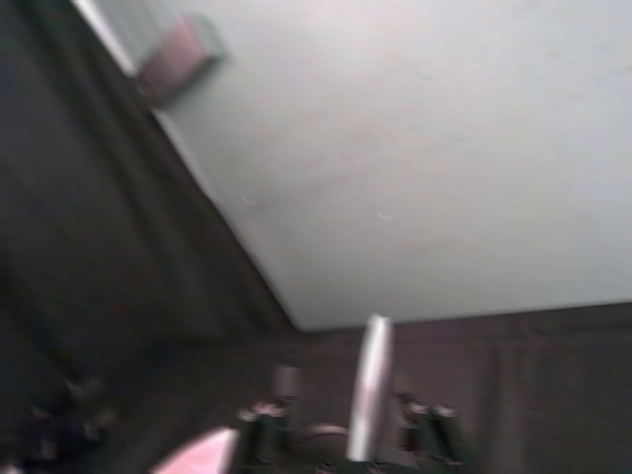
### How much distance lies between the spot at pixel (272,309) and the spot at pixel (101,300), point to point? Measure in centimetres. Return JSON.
{"estimate_cm": 41.5}

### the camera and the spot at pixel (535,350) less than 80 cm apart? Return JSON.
{"estimate": true}

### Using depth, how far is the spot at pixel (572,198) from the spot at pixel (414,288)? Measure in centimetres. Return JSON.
{"estimate_cm": 35.3}

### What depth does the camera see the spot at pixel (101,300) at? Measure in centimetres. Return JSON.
{"estimate_cm": 90.3}

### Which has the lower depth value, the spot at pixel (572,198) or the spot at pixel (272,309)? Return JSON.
{"estimate": "spot at pixel (572,198)"}

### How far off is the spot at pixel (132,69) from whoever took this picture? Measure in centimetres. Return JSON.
{"estimate_cm": 90.1}

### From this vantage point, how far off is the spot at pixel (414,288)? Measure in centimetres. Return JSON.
{"estimate_cm": 85.2}

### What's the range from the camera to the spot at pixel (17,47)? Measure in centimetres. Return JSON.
{"estimate_cm": 81.6}

